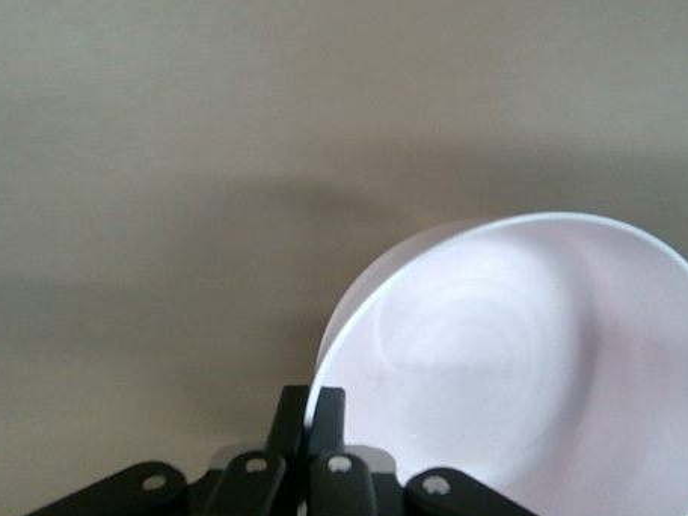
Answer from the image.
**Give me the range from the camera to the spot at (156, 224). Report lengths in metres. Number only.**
0.247

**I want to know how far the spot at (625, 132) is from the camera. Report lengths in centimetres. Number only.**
24.8

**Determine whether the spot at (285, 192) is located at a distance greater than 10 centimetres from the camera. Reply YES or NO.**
YES

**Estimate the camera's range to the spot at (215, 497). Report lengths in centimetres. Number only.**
10.8

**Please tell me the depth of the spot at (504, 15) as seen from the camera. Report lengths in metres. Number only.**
0.234

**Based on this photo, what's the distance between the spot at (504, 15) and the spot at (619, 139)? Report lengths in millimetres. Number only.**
73

